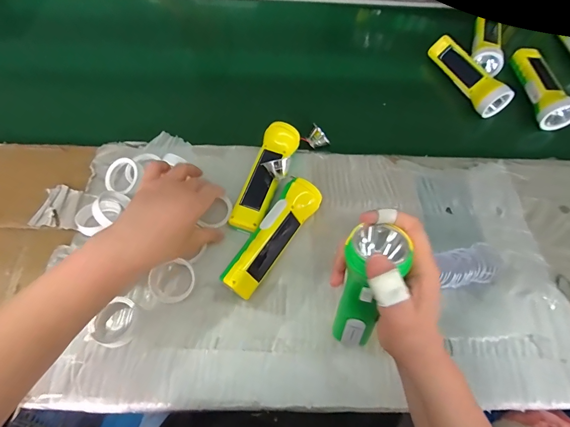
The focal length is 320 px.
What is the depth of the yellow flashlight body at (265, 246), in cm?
40.6
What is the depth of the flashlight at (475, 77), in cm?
56.4
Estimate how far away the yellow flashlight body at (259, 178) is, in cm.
44.9
